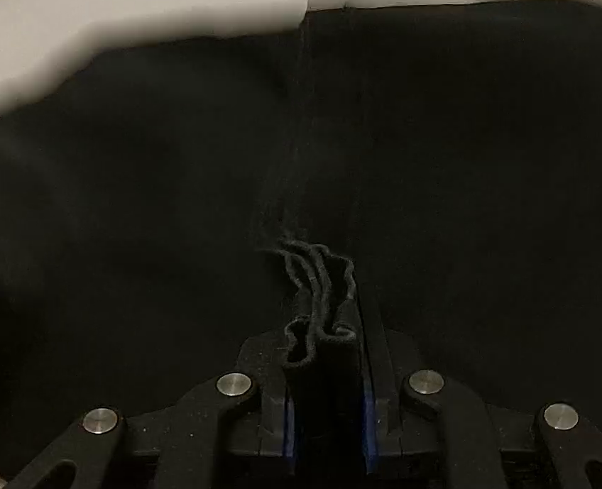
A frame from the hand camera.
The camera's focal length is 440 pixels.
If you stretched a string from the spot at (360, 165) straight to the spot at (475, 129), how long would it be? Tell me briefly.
5.0 cm or so.

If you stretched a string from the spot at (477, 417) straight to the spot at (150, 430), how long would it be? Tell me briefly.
6.2 cm or so.

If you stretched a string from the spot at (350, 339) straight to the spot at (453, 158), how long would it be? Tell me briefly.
9.9 cm or so.

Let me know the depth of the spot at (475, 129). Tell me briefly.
That's 16.0 cm.

